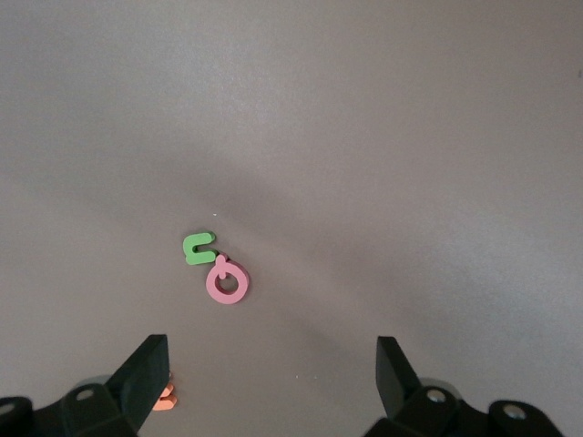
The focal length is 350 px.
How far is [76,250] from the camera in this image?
288 millimetres

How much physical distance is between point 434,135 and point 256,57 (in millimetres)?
140

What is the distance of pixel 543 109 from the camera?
243mm

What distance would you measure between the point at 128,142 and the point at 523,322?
13.03 inches

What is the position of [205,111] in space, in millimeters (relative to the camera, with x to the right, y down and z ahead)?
(-67, -83, 264)

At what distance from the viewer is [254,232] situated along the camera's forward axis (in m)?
0.273

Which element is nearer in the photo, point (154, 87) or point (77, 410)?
point (77, 410)

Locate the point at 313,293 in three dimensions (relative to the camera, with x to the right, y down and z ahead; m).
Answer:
(0.015, 0.056, 0.275)

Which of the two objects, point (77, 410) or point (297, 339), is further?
point (297, 339)

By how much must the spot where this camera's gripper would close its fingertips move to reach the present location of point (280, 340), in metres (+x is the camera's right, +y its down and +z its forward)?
(-0.001, 0.033, 0.119)

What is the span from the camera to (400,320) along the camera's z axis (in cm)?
27.2

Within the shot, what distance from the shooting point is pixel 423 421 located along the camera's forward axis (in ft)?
0.303

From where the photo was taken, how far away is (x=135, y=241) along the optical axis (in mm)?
282

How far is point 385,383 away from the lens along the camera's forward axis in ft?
0.439

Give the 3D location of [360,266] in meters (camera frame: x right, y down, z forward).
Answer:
(0.050, 0.034, 0.269)

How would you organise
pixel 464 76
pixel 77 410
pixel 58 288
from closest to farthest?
pixel 77 410
pixel 464 76
pixel 58 288

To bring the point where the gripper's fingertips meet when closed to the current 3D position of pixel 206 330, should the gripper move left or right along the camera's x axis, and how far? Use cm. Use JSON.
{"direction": "left", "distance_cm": 6.1}

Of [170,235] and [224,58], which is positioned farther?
[170,235]

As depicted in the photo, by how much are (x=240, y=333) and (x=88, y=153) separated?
0.612ft

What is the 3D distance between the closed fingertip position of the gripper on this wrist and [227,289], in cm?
12.5

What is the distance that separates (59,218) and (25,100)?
95 mm

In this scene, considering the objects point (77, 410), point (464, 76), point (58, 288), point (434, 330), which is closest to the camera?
point (77, 410)

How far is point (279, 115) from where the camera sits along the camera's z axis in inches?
10.21

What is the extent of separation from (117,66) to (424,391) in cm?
28.9

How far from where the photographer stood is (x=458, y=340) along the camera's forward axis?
0.887 ft

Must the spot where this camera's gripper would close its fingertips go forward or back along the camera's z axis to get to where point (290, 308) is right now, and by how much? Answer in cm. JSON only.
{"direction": "forward", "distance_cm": 11.4}

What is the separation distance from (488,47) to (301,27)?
130 mm
